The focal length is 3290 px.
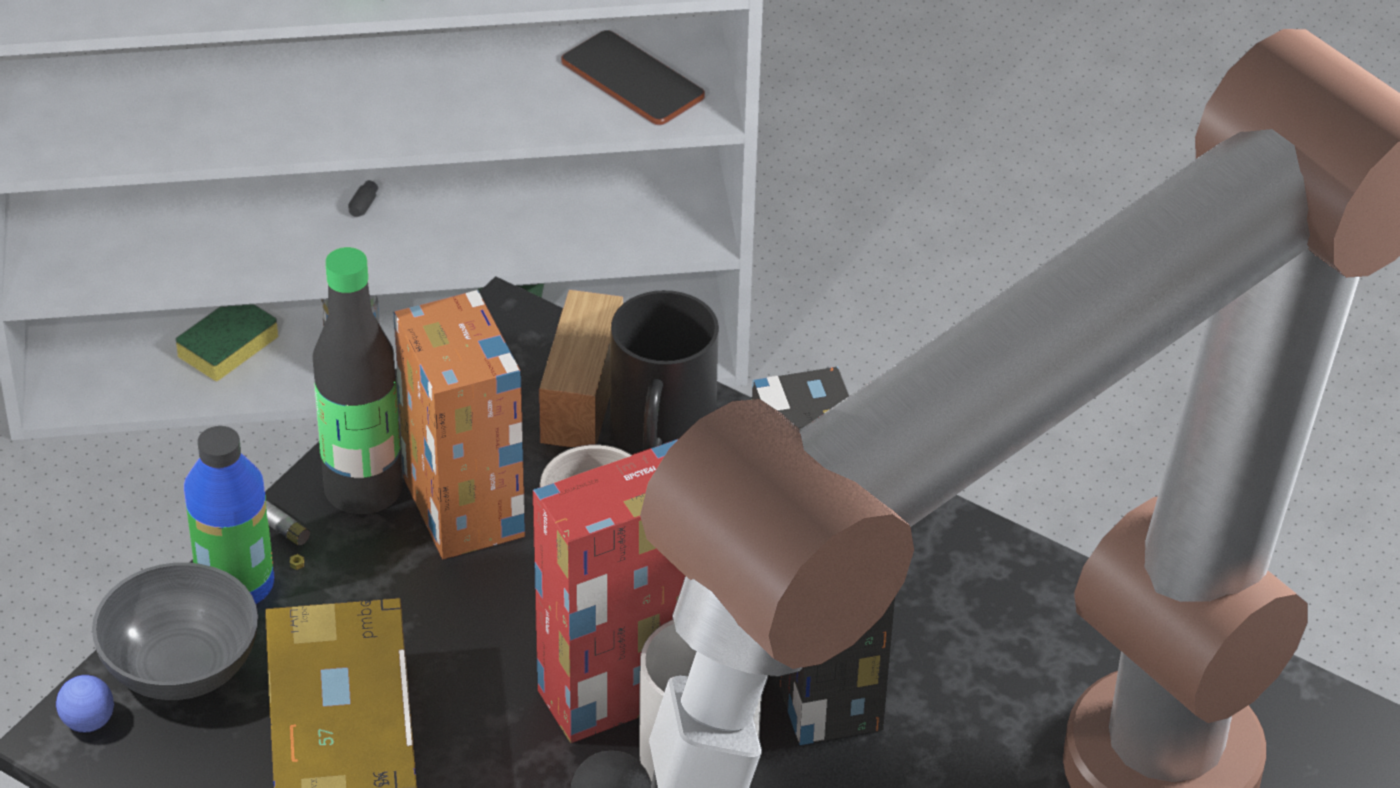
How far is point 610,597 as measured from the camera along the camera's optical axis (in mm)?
2251

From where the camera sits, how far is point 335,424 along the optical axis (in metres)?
2.432

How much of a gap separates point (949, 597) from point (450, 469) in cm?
38.2

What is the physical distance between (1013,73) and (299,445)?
42.63 inches

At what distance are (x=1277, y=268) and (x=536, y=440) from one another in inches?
30.50

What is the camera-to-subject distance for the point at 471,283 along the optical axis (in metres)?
3.589

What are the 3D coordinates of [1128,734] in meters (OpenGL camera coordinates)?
(0.295, -0.235, -2.268)

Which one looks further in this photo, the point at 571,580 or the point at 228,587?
the point at 228,587

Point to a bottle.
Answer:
(356,394)

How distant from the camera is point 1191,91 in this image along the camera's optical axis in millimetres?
4146

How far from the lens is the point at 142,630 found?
239.3 centimetres

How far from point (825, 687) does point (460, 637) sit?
0.285 meters

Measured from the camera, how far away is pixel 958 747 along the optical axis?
234.1cm

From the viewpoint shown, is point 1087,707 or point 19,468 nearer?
point 1087,707

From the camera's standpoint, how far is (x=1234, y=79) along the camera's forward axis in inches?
77.10

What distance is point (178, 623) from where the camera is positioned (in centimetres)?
240.3

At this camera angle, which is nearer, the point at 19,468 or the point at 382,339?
the point at 382,339

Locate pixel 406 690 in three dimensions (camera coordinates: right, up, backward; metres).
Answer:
(-0.204, -0.206, -2.288)

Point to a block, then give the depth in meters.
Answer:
(578, 371), 2.525 meters
